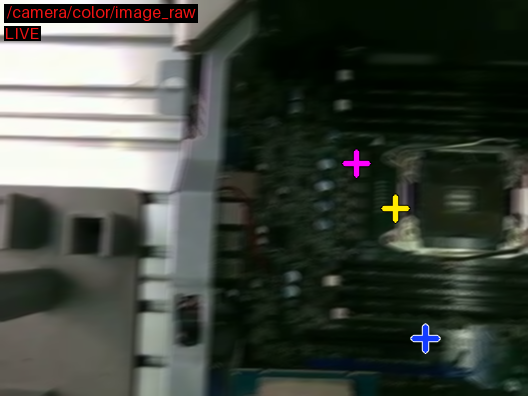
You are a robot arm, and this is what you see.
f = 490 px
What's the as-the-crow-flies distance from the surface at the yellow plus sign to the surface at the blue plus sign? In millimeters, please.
Measured in 3D, the distance from the surface at the yellow plus sign to the surface at the blue plus sign is 88 millimeters.
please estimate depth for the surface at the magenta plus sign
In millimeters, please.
From where the picture was taken, the surface at the magenta plus sign is about 336 millimeters away.
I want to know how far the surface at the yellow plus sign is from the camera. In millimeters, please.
The camera is separated from the surface at the yellow plus sign by 335 millimeters.
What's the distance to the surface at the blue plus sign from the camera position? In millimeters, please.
The depth of the surface at the blue plus sign is 328 millimeters.
